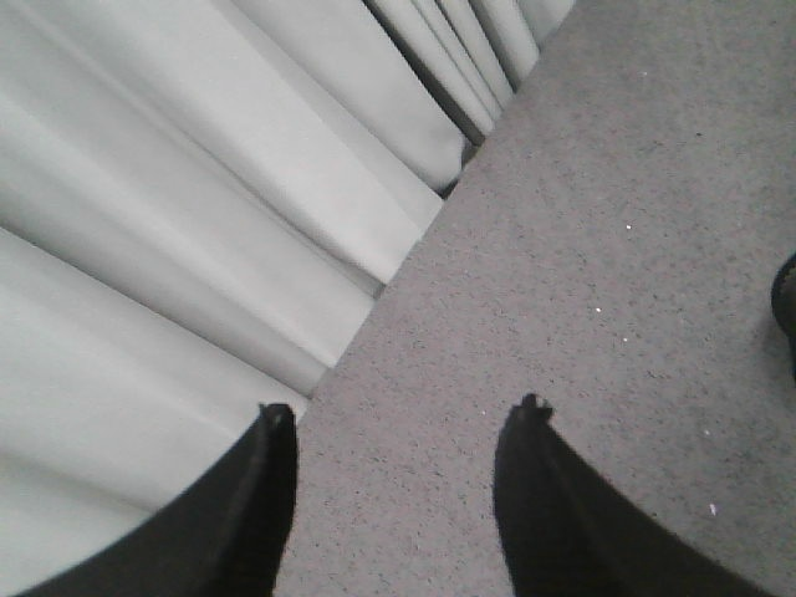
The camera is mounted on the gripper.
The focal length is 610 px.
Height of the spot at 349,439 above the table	0.0 cm.
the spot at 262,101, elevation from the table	25.3 cm.
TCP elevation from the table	36.4 cm.
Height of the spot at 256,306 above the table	13.3 cm.
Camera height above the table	45.9 cm.
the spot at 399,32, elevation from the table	18.0 cm.
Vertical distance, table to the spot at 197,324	15.6 cm.
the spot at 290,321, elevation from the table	9.0 cm.
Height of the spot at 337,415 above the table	0.0 cm.
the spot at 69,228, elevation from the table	29.4 cm.
